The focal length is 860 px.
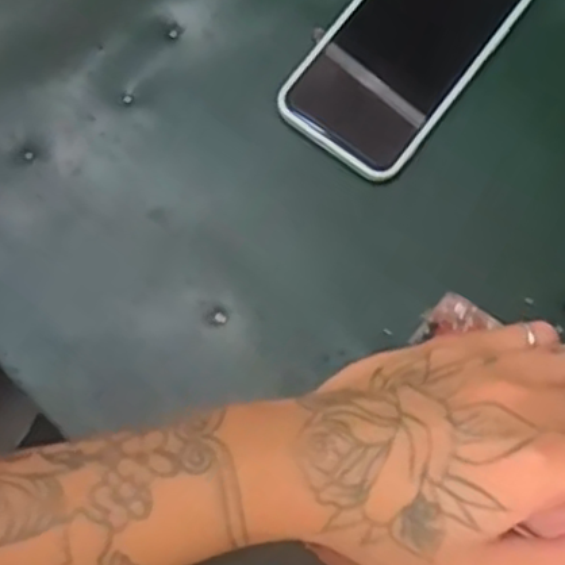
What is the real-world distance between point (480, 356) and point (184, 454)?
0.404 feet

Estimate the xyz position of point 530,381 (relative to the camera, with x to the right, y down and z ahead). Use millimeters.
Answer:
(94, 38, 338)

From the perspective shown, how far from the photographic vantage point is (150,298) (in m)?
0.431

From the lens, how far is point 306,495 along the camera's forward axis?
0.335 meters

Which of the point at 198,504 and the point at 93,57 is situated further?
the point at 93,57

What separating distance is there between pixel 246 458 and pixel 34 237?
0.549 ft

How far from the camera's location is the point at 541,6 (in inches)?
18.56

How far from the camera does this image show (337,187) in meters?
0.443

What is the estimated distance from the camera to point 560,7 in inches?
18.61

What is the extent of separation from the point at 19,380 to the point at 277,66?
0.207m

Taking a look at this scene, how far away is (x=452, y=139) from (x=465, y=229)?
0.157 feet

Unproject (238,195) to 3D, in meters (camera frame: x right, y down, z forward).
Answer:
(-0.023, -0.045, 0.442)

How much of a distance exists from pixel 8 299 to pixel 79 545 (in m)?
0.140

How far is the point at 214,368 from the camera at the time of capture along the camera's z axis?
431 millimetres

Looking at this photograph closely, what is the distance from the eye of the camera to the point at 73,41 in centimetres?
44.8

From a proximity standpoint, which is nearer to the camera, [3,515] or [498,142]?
[3,515]

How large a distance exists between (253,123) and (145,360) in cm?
13.3

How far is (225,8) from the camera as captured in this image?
1.516 feet

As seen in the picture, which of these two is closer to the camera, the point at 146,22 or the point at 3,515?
the point at 3,515

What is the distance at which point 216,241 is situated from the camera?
0.440m

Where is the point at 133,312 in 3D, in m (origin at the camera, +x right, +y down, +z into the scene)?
(-0.075, 0.015, 0.428)
